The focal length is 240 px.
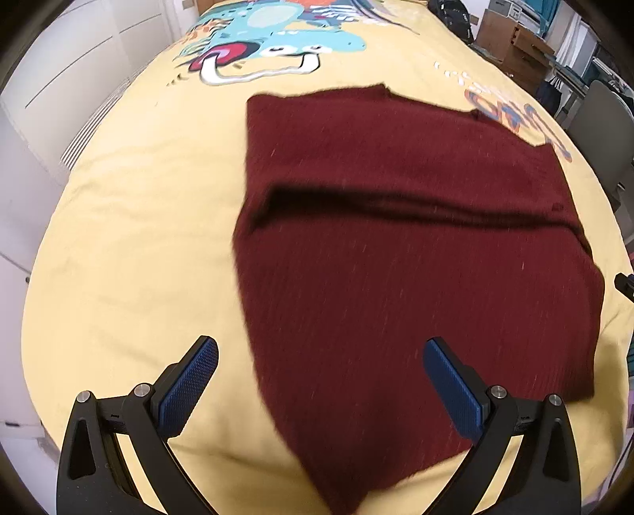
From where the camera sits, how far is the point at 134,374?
6.41 inches

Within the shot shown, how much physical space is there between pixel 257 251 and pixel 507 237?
25.4cm

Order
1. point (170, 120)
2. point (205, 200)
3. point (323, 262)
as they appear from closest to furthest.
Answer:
point (323, 262) → point (205, 200) → point (170, 120)

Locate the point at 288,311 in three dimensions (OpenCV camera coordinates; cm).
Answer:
(-2.2, 3.3, 18.0)

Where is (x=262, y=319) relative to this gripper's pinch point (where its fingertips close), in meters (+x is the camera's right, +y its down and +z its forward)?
(-0.042, 0.004, 0.047)

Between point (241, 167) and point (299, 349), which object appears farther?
point (241, 167)

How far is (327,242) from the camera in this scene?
198 mm

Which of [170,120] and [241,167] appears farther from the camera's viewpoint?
[170,120]

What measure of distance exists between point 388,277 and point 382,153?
0.451 feet

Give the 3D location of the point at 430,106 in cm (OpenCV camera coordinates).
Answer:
(16.7, -24.1, 27.7)

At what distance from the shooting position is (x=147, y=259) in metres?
0.202

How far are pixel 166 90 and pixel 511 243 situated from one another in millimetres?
657

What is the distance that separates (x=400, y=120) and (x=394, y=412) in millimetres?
315

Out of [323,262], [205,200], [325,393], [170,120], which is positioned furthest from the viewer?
[170,120]

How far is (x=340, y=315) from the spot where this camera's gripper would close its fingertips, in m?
0.052

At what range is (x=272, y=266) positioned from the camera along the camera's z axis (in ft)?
0.624

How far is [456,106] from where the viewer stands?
297 mm

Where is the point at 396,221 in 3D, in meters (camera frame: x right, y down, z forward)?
(0.070, -0.041, 0.207)

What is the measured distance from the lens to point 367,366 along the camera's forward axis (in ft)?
0.551

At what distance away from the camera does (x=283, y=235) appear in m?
0.198

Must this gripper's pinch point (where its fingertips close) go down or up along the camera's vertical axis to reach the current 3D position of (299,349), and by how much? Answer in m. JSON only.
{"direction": "down", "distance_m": 0.024}

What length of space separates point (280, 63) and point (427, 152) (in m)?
0.342

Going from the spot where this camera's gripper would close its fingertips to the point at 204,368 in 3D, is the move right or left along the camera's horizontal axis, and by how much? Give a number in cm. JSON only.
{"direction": "left", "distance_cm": 5.3}

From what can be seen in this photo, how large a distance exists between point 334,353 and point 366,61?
0.514 meters

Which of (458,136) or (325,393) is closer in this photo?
(325,393)

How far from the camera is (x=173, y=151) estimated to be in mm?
254

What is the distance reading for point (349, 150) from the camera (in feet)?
0.764
